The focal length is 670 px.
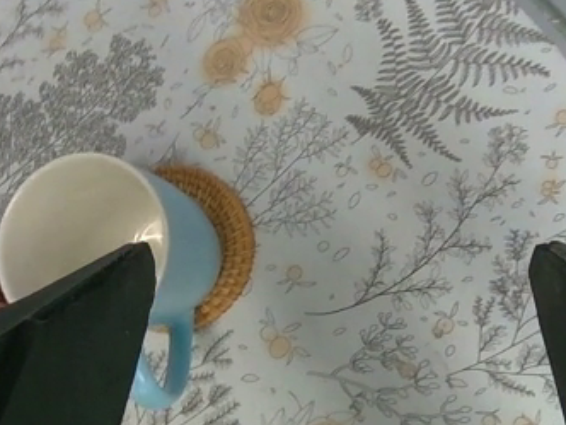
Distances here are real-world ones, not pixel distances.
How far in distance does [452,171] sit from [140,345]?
267 mm

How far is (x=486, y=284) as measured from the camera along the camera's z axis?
0.362 meters

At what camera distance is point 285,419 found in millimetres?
379

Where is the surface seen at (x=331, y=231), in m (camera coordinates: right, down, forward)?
(0.029, 0.010, 0.387)

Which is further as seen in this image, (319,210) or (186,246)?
(319,210)

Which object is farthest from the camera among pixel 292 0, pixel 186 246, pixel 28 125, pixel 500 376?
pixel 28 125

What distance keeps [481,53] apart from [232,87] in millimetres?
152

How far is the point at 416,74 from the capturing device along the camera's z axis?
15.26 inches

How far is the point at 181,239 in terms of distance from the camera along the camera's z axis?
0.312 metres

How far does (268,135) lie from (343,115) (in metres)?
0.047

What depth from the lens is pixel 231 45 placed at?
1.377 feet

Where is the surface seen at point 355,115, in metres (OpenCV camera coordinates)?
(0.043, -0.058, 0.393)

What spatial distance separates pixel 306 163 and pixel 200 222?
0.079 metres

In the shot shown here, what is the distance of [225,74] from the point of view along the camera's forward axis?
16.44 inches

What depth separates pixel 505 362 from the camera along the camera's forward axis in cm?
35.4

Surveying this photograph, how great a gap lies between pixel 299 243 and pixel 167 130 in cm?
11.1

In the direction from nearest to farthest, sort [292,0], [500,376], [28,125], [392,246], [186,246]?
[186,246]
[500,376]
[392,246]
[292,0]
[28,125]

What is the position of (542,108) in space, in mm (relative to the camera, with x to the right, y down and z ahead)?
(148, -59, 367)

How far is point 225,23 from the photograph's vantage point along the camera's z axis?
423 mm

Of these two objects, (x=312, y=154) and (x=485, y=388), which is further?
(x=312, y=154)

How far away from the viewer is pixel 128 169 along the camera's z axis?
0.298 m

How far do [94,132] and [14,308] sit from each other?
0.339 m

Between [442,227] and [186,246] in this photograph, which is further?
[442,227]
